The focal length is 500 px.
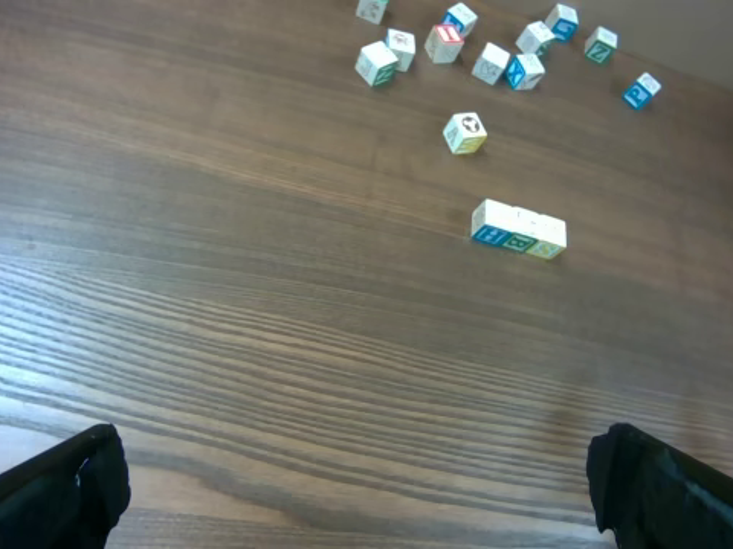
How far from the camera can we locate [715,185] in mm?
642

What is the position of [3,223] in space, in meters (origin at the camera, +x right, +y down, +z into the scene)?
(-0.277, -0.039, 0.376)

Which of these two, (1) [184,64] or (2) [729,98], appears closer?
(1) [184,64]

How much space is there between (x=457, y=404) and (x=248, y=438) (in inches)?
6.80

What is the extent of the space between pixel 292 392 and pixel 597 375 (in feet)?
0.950

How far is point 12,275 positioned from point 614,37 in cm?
73.7

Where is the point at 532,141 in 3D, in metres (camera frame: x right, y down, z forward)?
(0.193, -0.155, 0.576)

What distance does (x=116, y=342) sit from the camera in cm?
36.3

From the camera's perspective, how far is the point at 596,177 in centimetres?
58.2

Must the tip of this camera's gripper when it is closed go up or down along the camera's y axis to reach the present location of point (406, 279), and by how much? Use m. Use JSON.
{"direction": "up", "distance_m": 0.029}

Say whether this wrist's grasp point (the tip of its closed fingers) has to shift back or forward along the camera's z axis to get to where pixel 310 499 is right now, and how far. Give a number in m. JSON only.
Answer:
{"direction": "forward", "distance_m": 0.261}

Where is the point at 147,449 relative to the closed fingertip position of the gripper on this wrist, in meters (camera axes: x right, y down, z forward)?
(-0.151, 0.087, 0.245)

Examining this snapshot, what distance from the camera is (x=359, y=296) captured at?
43.3cm

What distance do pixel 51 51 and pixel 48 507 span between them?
507 mm

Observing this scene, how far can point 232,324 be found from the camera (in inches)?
15.46

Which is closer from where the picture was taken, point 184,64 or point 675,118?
point 184,64

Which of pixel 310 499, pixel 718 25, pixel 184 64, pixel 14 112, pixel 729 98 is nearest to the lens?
pixel 310 499

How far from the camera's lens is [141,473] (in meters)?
0.333

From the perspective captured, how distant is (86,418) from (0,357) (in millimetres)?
73

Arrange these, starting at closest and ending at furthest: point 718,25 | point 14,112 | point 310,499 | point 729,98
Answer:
point 310,499
point 14,112
point 718,25
point 729,98

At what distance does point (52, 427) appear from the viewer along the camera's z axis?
13.00 inches

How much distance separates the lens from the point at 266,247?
42.7cm

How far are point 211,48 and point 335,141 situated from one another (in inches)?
6.29

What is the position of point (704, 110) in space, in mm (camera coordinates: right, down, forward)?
(486, -236, 707)

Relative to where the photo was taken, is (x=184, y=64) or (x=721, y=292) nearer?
(x=184, y=64)

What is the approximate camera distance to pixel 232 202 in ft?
1.432

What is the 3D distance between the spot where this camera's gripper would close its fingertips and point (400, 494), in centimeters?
31.1
